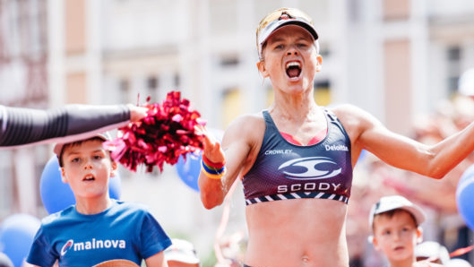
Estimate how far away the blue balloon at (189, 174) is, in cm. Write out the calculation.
Endpoints: (194, 152), (194, 190)
Real size ≈ 26.6 cm
Size in pixels = 190 − 152 = 38 px
Focal length ≈ 1800 px
Distance = focal length × real size / size in pixels = 1800 × 26.6 / 38 = 1260.0 cm
